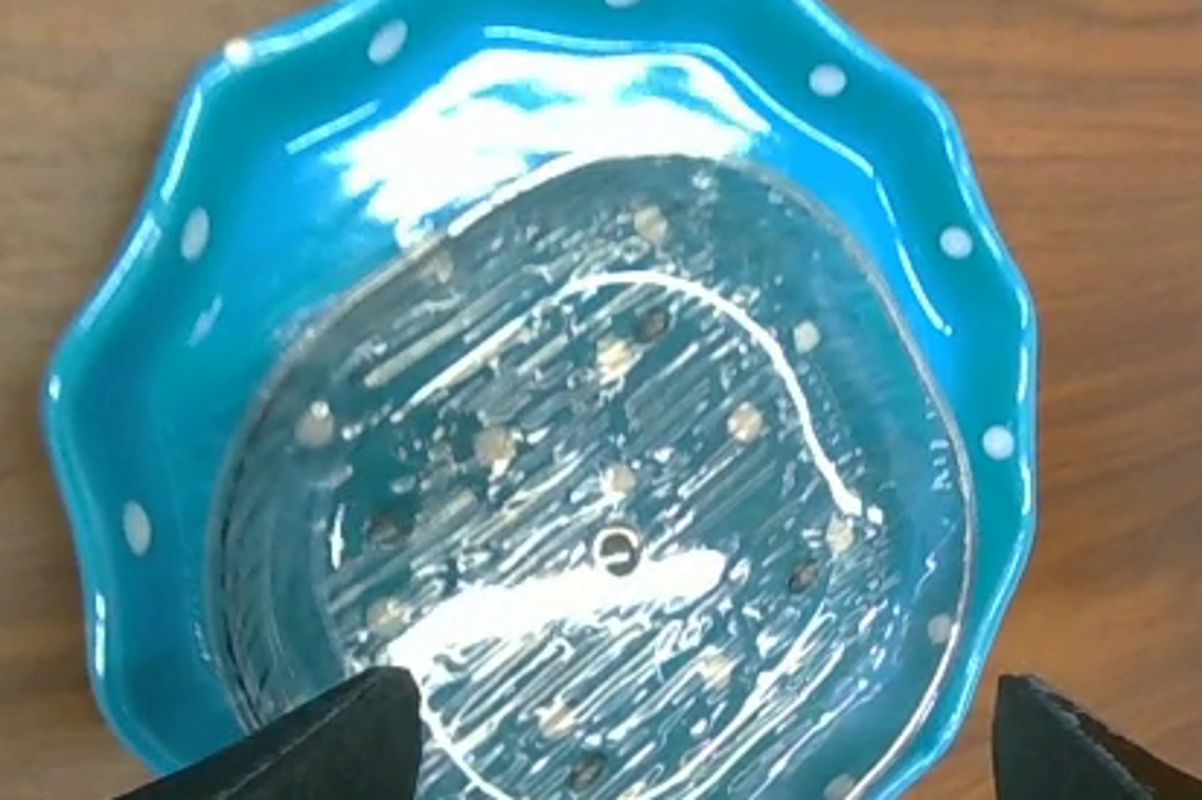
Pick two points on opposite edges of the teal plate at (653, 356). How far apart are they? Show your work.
True span ≈ 19.5 cm
Edge pixels: (166, 141), (955, 732)
Apparent span = √((955 - 166)² + (732 - 141)²) = 986 px
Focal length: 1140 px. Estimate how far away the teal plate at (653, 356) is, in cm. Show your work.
Distance from the camera = focal length × true span / apparent span = 1140 × 19.5 / 986 = 22.5 cm
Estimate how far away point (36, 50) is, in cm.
17.5
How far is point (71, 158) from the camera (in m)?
0.179
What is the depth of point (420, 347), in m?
0.199
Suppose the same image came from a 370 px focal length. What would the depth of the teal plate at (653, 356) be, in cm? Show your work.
Distance from the camera = focal length × true span / apparent span = 370 × 19.5 / 986 = 7.3 cm
